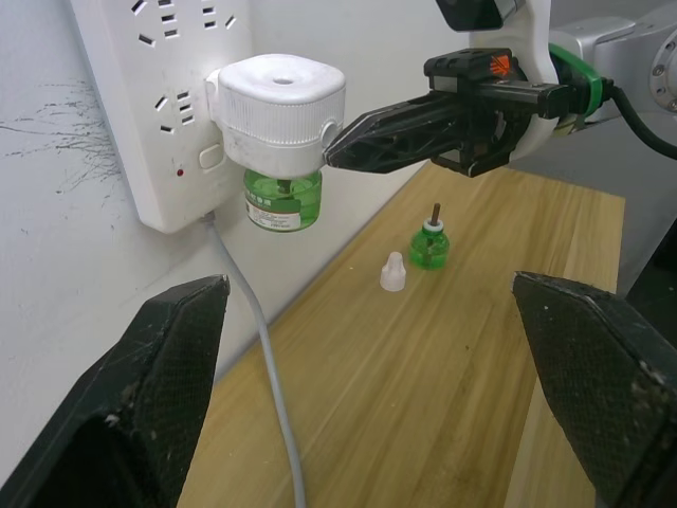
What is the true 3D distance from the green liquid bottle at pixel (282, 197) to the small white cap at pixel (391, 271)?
Straight line: 9.3 inches.
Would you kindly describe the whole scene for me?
A white plug-in device holding a green bottle is attached to a white power strip on the wall, with another robot gripper right beside it. Below, a wooden surface holds a second small green bottle and a small white cap, while a grey cable runs down from the power strip. Two dark gripper fingers frame the lower part of the view.
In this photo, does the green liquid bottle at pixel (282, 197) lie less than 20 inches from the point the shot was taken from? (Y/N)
Y
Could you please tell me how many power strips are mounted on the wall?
Just one
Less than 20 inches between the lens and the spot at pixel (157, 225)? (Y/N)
Y
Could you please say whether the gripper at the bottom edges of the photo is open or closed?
It is open
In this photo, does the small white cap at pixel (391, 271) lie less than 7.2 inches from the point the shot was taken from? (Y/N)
N
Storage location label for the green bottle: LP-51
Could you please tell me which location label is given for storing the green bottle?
The storage location label given for the green bottle is LP-51.
